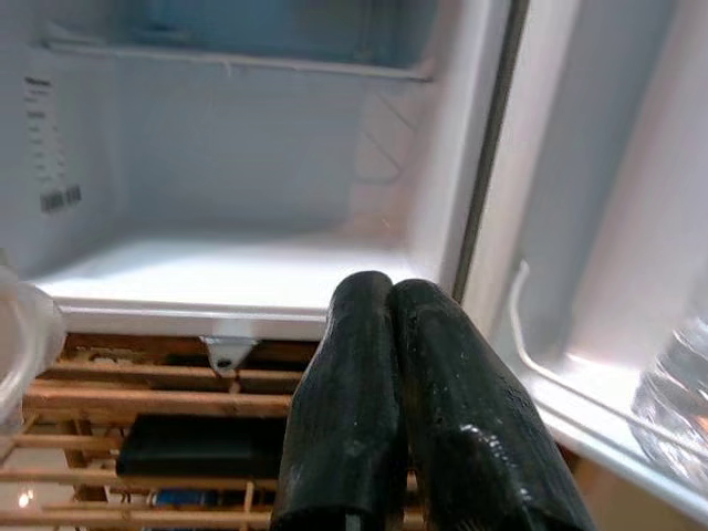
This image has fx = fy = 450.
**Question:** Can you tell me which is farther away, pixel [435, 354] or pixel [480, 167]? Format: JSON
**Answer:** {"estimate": "pixel [480, 167]"}

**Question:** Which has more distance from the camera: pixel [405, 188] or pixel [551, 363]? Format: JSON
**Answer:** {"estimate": "pixel [405, 188]"}

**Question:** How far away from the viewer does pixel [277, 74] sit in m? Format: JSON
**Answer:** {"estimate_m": 0.480}

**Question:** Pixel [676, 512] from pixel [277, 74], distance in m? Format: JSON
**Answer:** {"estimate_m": 0.477}

